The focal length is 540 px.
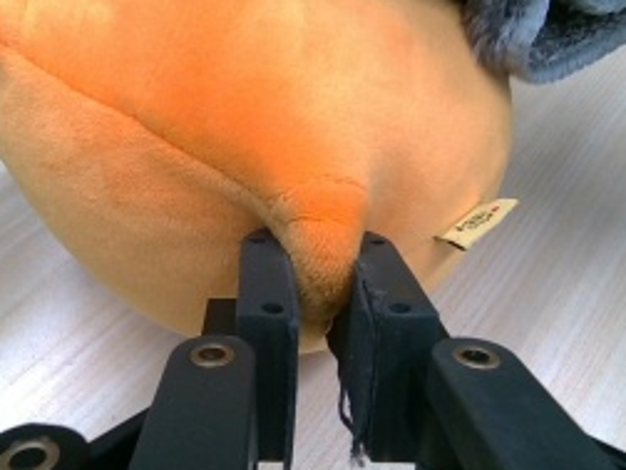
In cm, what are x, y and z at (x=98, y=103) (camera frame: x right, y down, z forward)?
(-4.0, -2.4, 9.6)

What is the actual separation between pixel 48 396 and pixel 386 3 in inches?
5.41

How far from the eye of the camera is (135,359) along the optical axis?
160 millimetres

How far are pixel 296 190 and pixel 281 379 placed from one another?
31 millimetres

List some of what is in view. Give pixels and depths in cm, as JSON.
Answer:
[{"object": "orange plush", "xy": [237, 110], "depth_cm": 10.0}]

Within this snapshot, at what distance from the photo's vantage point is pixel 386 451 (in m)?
0.078

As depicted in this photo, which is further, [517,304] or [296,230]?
[517,304]

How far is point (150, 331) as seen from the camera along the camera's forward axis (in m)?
0.167

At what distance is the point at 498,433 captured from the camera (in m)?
0.058

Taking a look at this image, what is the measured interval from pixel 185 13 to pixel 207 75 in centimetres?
1.4

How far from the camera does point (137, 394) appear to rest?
154 mm

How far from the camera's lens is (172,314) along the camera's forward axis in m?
0.117

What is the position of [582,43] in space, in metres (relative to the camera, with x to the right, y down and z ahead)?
(0.070, -0.050, 0.149)

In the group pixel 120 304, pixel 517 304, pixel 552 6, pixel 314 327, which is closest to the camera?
pixel 314 327

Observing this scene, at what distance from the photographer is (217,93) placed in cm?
10.6

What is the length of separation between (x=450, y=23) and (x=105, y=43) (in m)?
0.080

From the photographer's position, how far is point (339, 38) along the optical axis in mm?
114

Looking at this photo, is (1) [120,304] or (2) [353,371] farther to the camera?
(1) [120,304]
